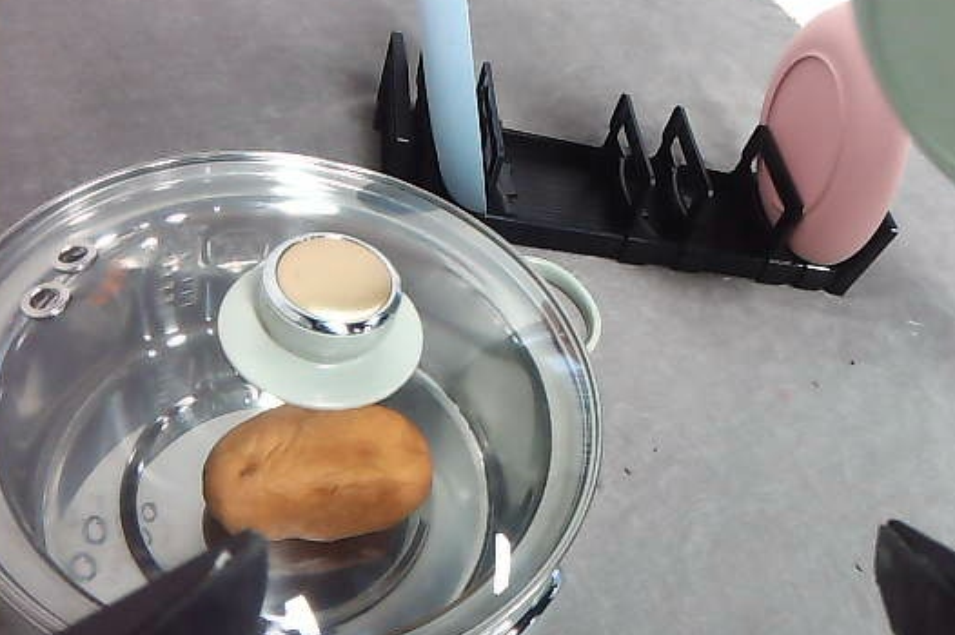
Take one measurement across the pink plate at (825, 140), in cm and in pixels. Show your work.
True size ≈ 18.2 cm
Edges: (813, 20), (858, 249)
Size in the image = √((858 - 813)² + (249 - 20)²) = 233 px
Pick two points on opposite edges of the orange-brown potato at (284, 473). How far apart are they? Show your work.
True size ≈ 9.4 cm
Edges: (204, 473), (433, 473)
Size in the image = 433 - 204 = 229 px
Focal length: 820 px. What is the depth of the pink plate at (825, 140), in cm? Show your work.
Depth = focal length · true size / size in the image = 820 · 18.2 / 233 = 64.1 cm
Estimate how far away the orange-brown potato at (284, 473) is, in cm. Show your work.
Depth = focal length · true size / size in the image = 820 · 9.4 / 229 = 33.7 cm
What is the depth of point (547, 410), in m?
0.374
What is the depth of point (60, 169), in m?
0.514
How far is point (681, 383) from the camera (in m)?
0.588
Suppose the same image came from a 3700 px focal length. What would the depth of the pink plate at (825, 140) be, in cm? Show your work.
Depth = focal length · true size / size in the image = 3700 · 18.2 / 233 = 289.0 cm
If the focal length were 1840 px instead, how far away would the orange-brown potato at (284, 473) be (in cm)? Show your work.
Depth = focal length · true size / size in the image = 1840 · 9.4 / 229 = 75.5 cm
